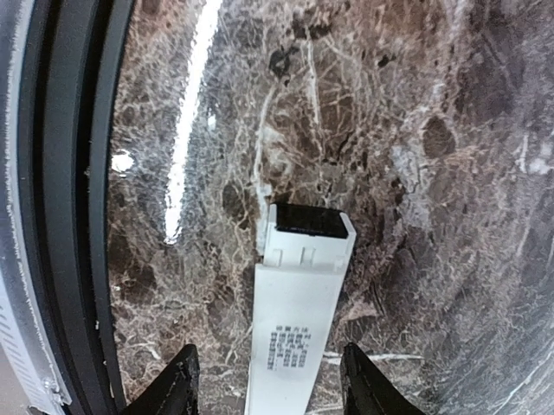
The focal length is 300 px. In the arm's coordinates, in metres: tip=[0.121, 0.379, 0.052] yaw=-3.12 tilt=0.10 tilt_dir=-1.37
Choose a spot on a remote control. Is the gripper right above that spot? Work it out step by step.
Remote control: pixel (299, 294)
Where the gripper would land: (270, 339)
Gap right in the picture ~ 0.009 m
Gap up in the picture ~ 0.022 m
Picture right, in the arm's axes = (cos(yaw), sin(yaw)) = (cos(-3.12), sin(-3.12)) = (-1.000, -0.022)
Picture up, in the arm's axes = (-sin(yaw), cos(yaw)) = (0.022, -1.000)
Move = gap right * picture right + gap up * picture up = 0.009 * (-1.000, -0.022) + 0.022 * (0.022, -1.000) = (-0.009, -0.022) m
New position = tip + move = (0.121, 0.379) + (-0.009, -0.022) = (0.112, 0.357) m
Length of the move = sqrt((-0.009)**2 + (-0.022)**2) = 0.024 m
Lined up (within 0.02 m)? 0.024 >= 0.02, so no
